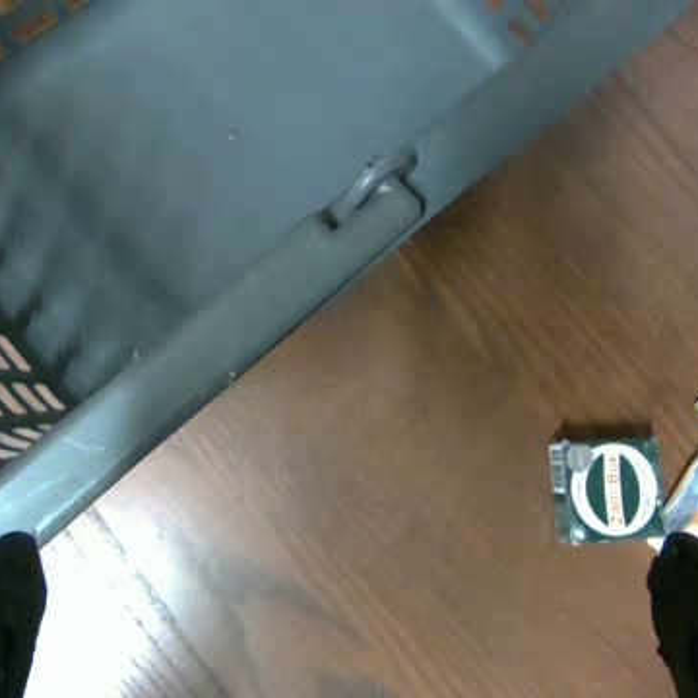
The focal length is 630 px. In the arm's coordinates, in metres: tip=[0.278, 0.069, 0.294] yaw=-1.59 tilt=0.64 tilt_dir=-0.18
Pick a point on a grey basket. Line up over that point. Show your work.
Grey basket: at (59, 190)
Spot straight below the gripper: (282, 486)
Gap right in the image: about -0.145 m
Gap up in the image: about 0.180 m
Image right, in the arm's axes = (cos(yaw), sin(yaw)) = (cos(-1.59), sin(-1.59)) = (-0.019, -1.000)
Image up, in the arm's axes = (-sin(yaw), cos(yaw)) = (1.000, -0.019)
Move = gap right * image right + gap up * image up = -0.145 * (-0.019, -1.000) + 0.180 * (1.000, -0.019) = (0.183, 0.142) m
New position = tip + move = (0.278, 0.069) + (0.183, 0.142) = (0.461, 0.211) m
Length of the move = sqrt(0.183^2 + 0.142^2) = 0.232 m
Lined up before moving (within 0.02 m)? 0.232 >= 0.02, so no
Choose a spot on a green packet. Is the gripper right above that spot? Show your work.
Green packet: at (605, 472)
Spot straight below the gripper: (282, 486)
Gap right in the image: about 0.196 m
Gap up in the image: about 0.010 m
Image right, in the arm's axes = (cos(yaw), sin(yaw)) = (cos(-1.59), sin(-1.59)) = (-0.019, -1.000)
Image up, in the arm's axes = (-sin(yaw), cos(yaw)) = (1.000, -0.019)
Move = gap right * image right + gap up * image up = 0.196 * (-0.019, -1.000) + 0.010 * (1.000, -0.019) = (0.006, -0.196) m
New position = tip + move = (0.278, 0.069) + (0.006, -0.196) = (0.284, -0.127) m
Length of the move = sqrt(0.006^2 + (-0.196)^2) = 0.196 m
Lined up (within 0.02 m)? 0.196 >= 0.02, so no
